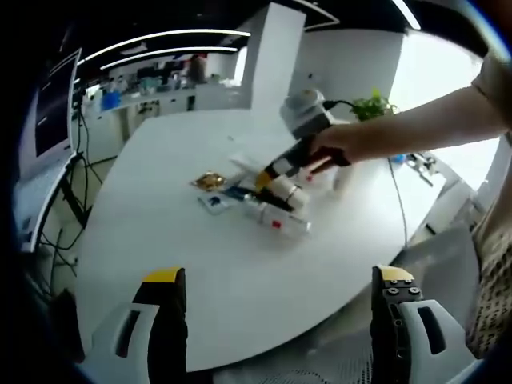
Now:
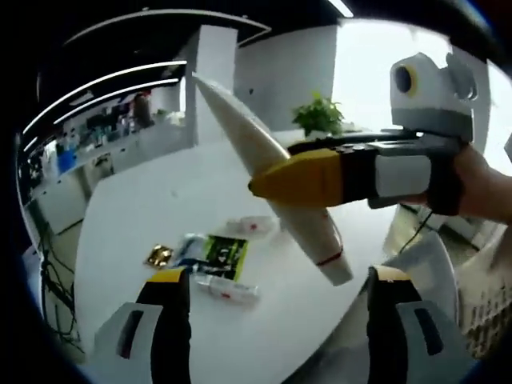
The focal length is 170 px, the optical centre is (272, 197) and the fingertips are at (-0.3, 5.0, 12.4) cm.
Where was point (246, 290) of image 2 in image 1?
[299, 223]
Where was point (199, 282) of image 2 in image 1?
[252, 206]
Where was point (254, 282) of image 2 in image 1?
[307, 219]
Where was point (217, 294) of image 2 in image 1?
[267, 222]
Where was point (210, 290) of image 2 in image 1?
[261, 216]
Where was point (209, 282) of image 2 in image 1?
[262, 208]
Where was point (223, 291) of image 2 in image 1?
[276, 219]
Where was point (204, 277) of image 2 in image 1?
[257, 203]
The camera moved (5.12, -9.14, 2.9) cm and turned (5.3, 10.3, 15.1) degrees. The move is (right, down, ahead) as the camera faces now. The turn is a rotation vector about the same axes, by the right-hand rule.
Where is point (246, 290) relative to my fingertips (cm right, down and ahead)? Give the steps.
Same point in image 1: (299, 223)
Lens distortion: too large to triangulate
Estimated depth ~ 24.5 cm
Right of the camera ~ -4.1 cm
Down from the camera ~ 15.1 cm
From the fingertips = (right, down, depth) - fingertips = (-4.1, 15.1, 24.5) - (-0.3, 5.0, 12.4) = (-3.8, 10.1, 12.1) cm
Would closing now pinch that exact spot? no
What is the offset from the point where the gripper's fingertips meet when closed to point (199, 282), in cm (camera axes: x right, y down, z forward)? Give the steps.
Same point in image 1: (252, 206)
Lens distortion: too large to triangulate
Estimated depth ~ 25.4 cm
Right of the camera ~ -12.8 cm
Down from the camera ~ 15.0 cm
From the fingertips = (right, down, depth) - fingertips = (-12.8, 15.0, 25.4) - (-0.3, 5.0, 12.4) = (-12.5, 10.0, 13.0) cm
Would closing now pinch that exact spot? no
